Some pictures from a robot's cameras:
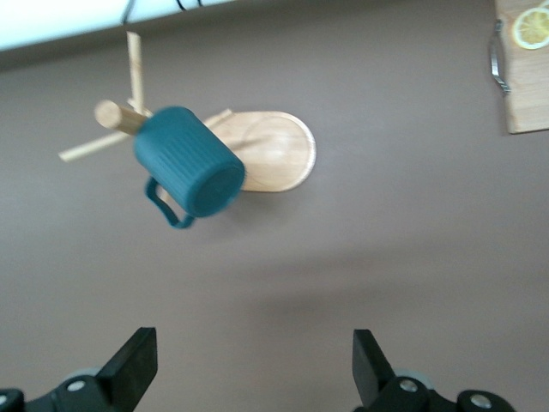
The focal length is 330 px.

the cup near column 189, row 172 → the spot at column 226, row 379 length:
457 millimeters
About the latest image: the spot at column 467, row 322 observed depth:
553 millimeters
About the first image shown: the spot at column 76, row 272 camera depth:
636 millimeters
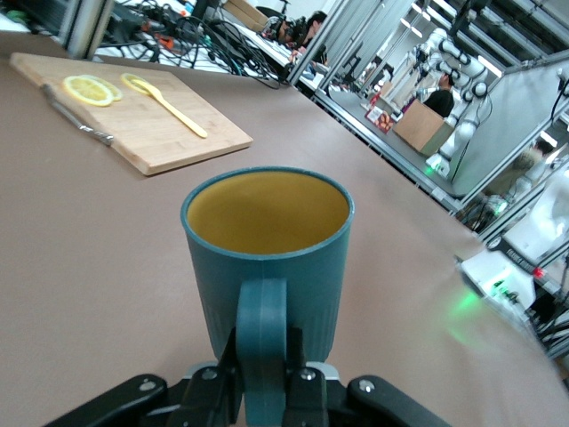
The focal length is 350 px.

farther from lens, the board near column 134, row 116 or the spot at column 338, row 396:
the board near column 134, row 116
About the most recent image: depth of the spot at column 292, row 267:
135 millimeters
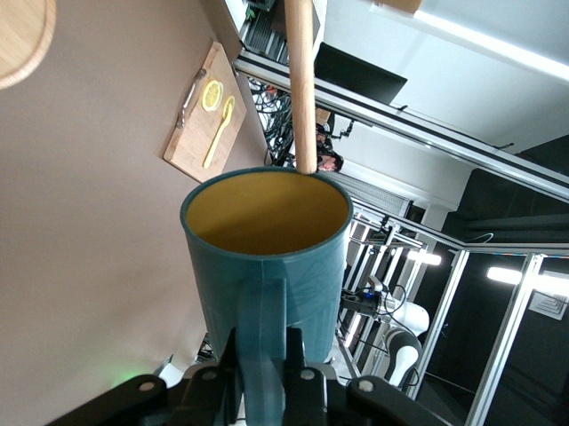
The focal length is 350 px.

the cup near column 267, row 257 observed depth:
134 millimeters
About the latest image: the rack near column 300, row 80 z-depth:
148 millimeters
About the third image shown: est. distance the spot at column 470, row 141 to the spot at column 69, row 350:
835 millimeters
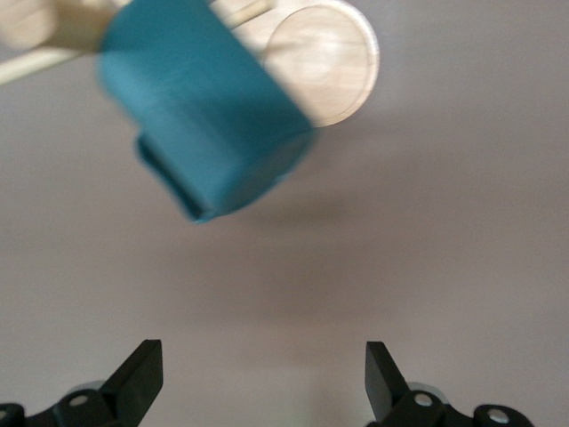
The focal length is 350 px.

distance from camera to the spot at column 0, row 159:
465 millimeters
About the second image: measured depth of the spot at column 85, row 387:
228 millimeters
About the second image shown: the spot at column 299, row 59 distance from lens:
1574 millimeters
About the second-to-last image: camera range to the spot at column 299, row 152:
174 millimeters
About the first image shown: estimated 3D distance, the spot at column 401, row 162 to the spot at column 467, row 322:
289 millimeters
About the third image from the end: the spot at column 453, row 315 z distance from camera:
707 millimeters
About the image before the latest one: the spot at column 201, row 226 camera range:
174 millimeters
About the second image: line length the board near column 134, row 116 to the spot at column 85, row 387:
386 millimeters
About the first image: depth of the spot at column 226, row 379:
611 millimeters
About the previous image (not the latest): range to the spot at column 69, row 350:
564 millimeters
